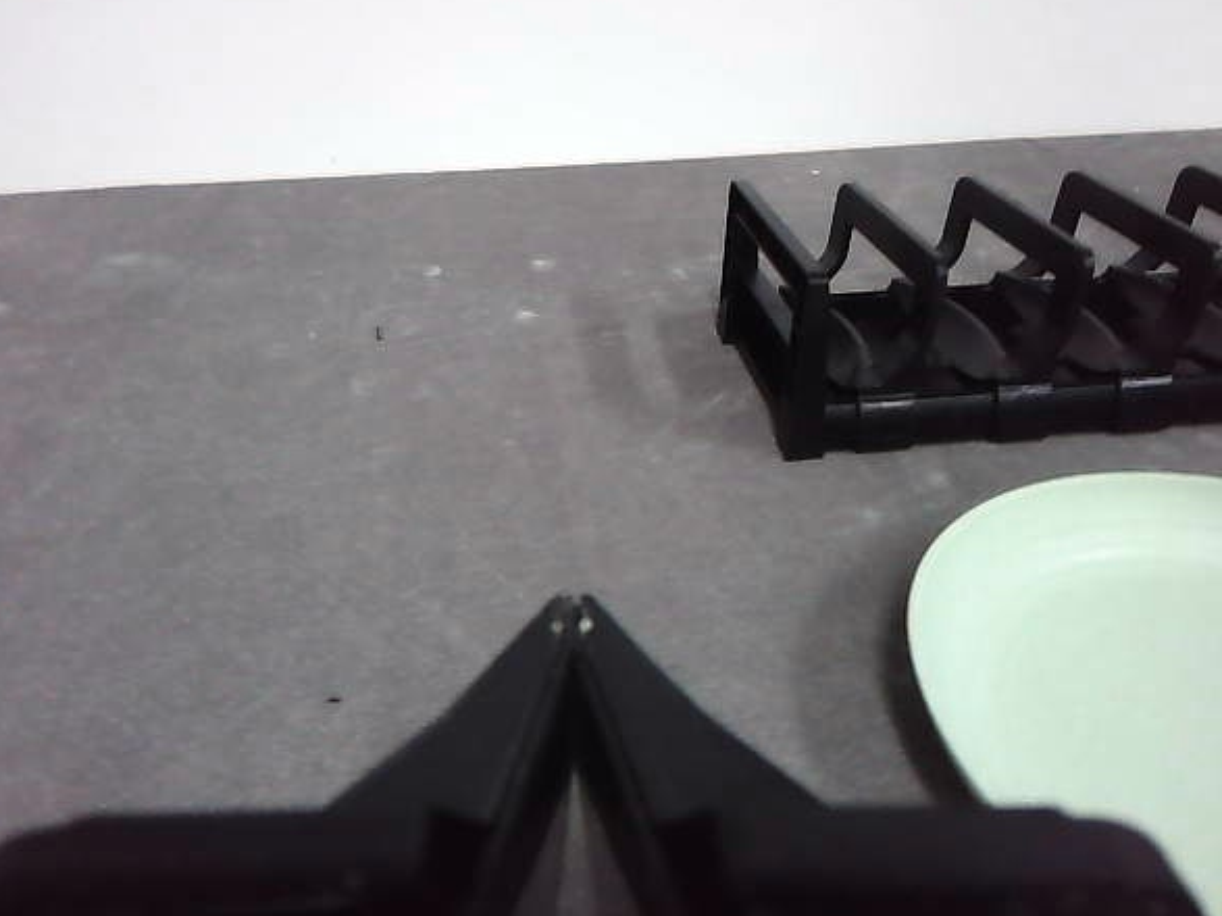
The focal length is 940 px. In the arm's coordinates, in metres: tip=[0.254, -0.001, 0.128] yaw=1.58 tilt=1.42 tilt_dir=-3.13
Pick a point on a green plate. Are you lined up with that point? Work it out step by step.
Green plate: pixel (1087, 665)
Where the gripper would land if lowered vertically: below the image
Error right in the image ~ 0.151 m
Error up in the image ~ 0.108 m
Image right, in the arm's axes = (cos(yaw), sin(yaw)) = (cos(1.58), sin(1.58)) = (-0.009, 1.000)
Image up, in the arm's axes = (-sin(yaw), cos(yaw)) = (-1.000, -0.009)
Move = error right * image right + error up * image up = 0.151 * (-0.009, 1.000) + 0.108 * (-1.000, -0.009) = (-0.109, 0.150) m
New position = tip + move = (0.254, -0.001) + (-0.109, 0.150) = (0.145, 0.149) m
Distance to move = sqrt((-0.109)**2 + 0.150**2) = 0.185 m
Lined up (within 0.02 m)? 0.185 >= 0.02, so no
